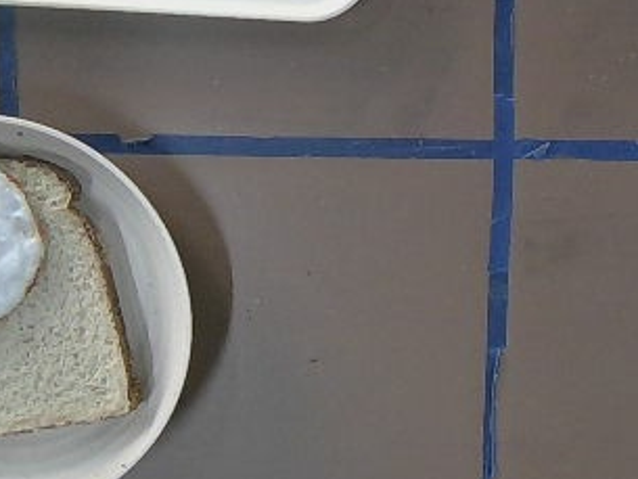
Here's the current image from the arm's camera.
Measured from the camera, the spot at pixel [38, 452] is 0.516 meters away.
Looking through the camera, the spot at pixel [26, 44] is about 0.489 meters away.
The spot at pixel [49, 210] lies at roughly 0.482 meters from the camera.
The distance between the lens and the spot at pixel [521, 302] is 0.486 meters.
